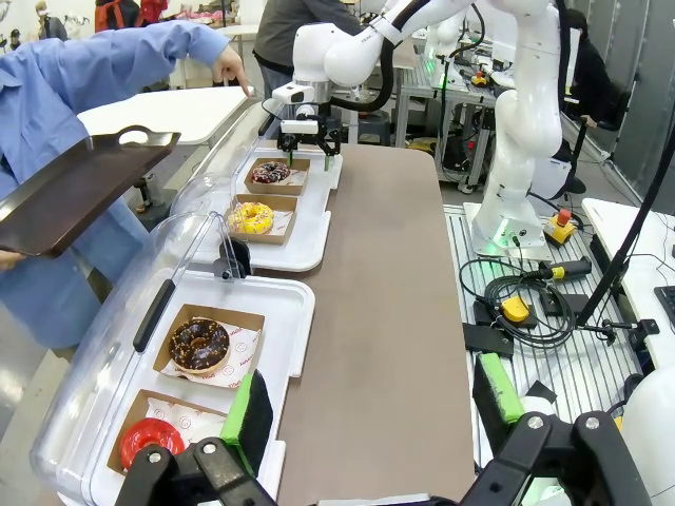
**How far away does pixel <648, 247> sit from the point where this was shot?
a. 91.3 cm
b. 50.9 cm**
a.

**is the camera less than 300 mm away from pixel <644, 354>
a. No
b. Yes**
a.

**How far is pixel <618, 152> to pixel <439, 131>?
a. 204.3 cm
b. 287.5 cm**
a.

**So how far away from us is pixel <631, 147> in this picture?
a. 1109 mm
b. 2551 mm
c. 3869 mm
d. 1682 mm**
b.

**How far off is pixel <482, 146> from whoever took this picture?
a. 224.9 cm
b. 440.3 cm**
a.

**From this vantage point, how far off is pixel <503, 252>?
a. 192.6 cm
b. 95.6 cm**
b.

